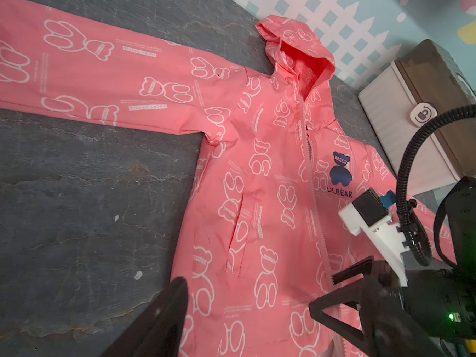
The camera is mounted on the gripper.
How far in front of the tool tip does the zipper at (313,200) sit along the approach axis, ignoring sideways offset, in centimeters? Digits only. 26.8
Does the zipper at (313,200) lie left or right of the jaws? right
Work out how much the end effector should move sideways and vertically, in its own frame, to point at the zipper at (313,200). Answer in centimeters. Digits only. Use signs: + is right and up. [7.5, -15.6]
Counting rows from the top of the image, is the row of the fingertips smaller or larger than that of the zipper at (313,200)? larger
